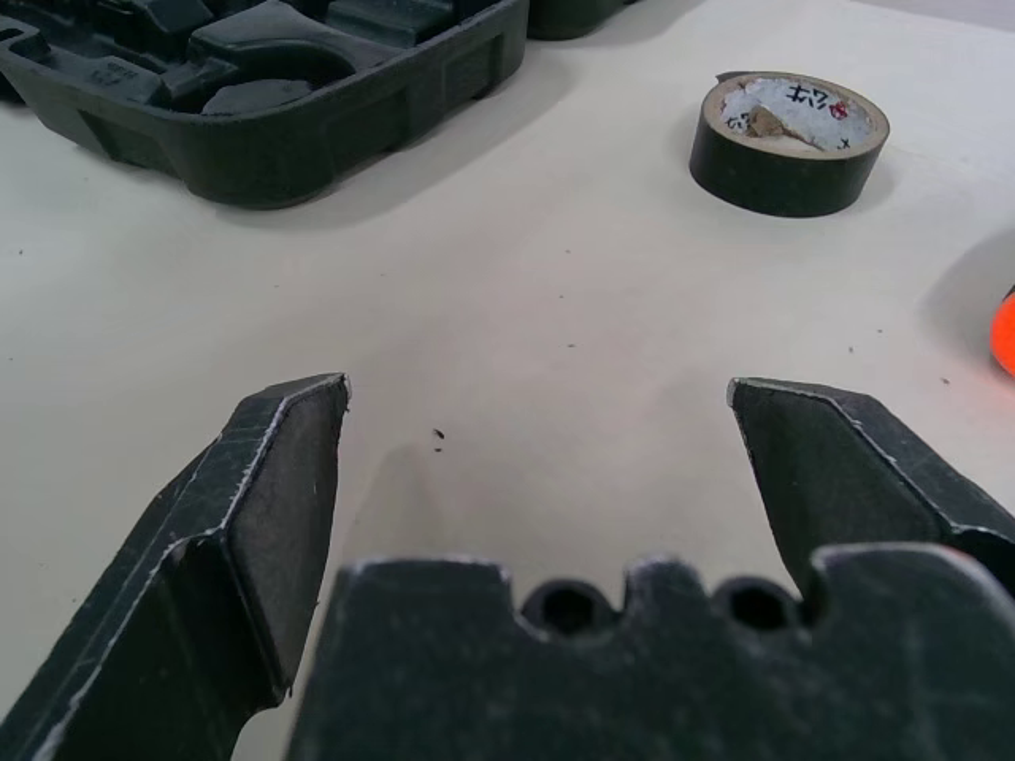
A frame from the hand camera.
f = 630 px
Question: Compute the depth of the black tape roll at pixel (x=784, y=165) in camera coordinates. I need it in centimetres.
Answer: 17.3 centimetres

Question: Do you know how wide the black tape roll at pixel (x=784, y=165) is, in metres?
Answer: 0.048 metres

